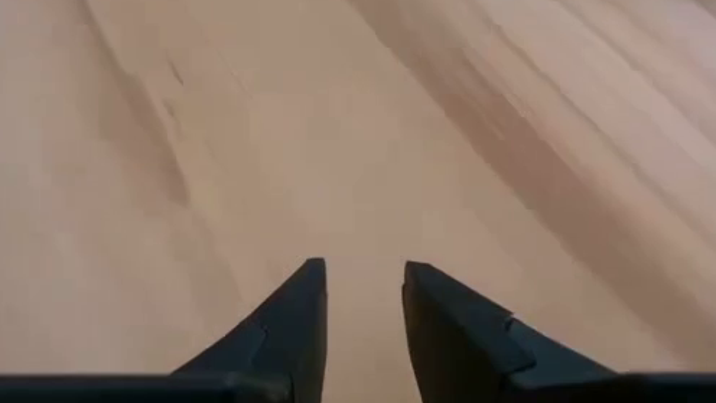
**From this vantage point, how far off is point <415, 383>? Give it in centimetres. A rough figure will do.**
16 cm.

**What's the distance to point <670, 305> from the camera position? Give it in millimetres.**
176 mm.

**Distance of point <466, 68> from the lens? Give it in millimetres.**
216 mm.

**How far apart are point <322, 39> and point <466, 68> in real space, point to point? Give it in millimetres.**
68 mm.

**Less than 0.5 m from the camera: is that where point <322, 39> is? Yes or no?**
Yes.

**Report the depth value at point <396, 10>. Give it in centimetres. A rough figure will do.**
23 cm.

